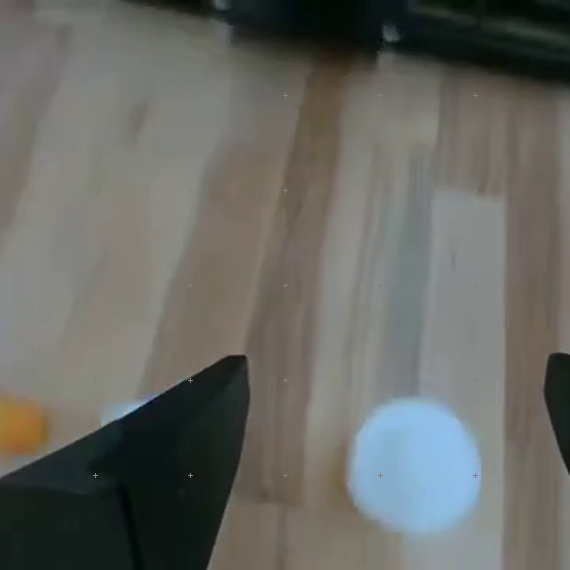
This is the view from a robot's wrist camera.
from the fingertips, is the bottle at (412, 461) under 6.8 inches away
yes

